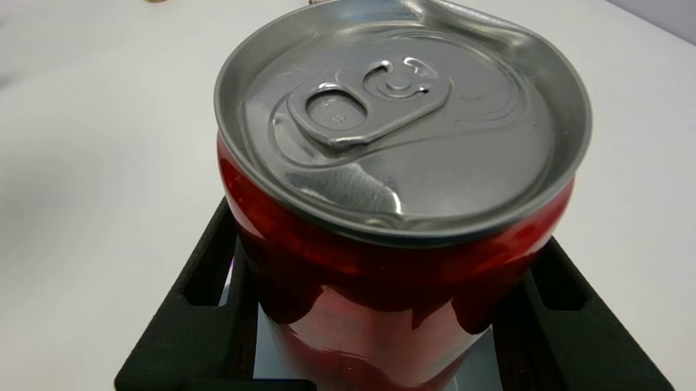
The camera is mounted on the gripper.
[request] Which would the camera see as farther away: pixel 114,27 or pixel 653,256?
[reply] pixel 114,27
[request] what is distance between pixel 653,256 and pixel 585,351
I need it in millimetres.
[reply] ~223 mm
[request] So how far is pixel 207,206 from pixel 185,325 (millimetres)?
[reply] ~204 mm
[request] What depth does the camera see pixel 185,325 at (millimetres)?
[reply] ~77 mm
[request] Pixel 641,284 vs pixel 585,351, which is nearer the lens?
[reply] pixel 585,351
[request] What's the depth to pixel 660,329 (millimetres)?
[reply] ~226 mm
